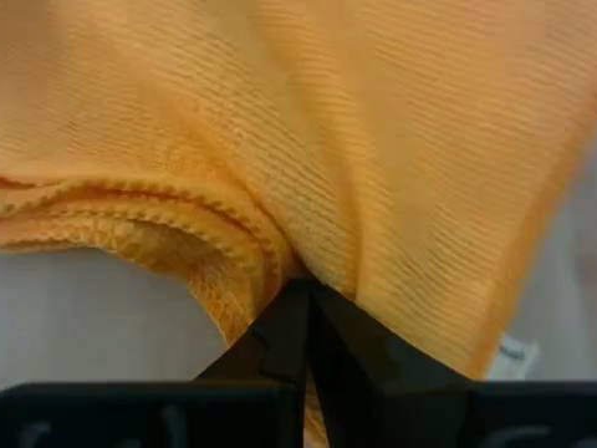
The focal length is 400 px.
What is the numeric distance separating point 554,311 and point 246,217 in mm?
90

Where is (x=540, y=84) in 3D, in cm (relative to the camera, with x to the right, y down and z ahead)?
(6.4, -3.7, 11.1)

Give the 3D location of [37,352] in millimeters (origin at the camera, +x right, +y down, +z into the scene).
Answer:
(-65, 32, 95)

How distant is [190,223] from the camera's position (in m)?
0.097

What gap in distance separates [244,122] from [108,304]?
0.188ft

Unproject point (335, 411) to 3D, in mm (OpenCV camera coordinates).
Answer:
(7, 36, 77)

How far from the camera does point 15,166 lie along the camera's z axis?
97 mm

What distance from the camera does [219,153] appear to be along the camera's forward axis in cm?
10.2

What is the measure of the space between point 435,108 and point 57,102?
0.326 ft

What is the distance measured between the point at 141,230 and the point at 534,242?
0.333 feet

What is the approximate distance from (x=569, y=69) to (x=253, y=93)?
0.084 m

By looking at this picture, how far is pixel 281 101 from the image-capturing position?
104mm

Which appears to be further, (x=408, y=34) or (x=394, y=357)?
(x=408, y=34)

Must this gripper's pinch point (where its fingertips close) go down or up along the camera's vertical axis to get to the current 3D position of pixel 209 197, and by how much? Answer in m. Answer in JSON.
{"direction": "up", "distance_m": 0.027}

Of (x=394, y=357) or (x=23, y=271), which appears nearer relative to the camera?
(x=394, y=357)

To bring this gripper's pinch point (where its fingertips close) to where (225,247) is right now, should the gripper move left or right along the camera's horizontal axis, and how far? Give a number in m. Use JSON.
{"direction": "left", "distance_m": 0.020}

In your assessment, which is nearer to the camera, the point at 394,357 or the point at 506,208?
the point at 394,357

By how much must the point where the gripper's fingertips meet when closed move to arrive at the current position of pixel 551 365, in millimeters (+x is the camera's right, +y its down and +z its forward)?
(67, 18, 4)

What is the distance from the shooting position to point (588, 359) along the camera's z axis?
0.381 ft

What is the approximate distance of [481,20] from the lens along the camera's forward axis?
0.369 feet

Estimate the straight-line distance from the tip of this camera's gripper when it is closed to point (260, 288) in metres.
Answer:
0.016

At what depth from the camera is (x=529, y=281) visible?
11.7 cm

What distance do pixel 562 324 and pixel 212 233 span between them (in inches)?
3.94

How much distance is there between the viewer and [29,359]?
94 mm

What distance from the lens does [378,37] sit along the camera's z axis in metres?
0.111
